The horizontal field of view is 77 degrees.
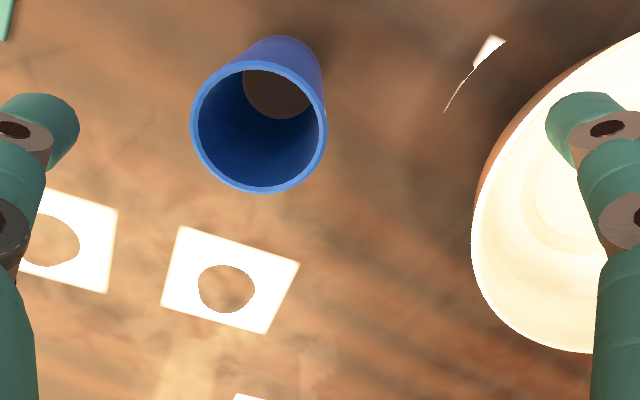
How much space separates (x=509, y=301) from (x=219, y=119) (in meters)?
0.185

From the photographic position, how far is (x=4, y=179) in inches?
3.69

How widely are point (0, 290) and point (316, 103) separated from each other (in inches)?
3.36

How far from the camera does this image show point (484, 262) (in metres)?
0.213

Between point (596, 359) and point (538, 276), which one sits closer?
point (596, 359)

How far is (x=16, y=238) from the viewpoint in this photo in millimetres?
82

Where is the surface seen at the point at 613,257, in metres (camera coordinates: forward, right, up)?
(0.081, 0.060, -0.012)

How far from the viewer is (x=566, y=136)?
0.412 feet

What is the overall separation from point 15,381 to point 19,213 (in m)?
0.039

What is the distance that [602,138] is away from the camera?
4.35 inches

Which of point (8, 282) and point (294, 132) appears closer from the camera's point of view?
point (8, 282)

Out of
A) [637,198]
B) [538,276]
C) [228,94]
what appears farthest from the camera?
[538,276]

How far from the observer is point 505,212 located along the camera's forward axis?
0.228 m

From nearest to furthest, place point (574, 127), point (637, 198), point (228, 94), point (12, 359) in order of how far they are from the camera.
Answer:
point (12, 359), point (637, 198), point (574, 127), point (228, 94)

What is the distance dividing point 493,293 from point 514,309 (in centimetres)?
2.3

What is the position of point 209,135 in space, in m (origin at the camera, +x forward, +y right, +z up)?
(0.133, -0.037, 0.021)

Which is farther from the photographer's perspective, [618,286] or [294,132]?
[294,132]

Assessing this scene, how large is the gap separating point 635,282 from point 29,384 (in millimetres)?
106

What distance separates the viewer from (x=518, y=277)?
0.241 metres

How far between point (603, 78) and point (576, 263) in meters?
0.113

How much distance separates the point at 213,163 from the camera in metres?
0.127

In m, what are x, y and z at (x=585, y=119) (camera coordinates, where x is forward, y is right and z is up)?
(0.121, 0.080, 0.024)

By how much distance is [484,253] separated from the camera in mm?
217
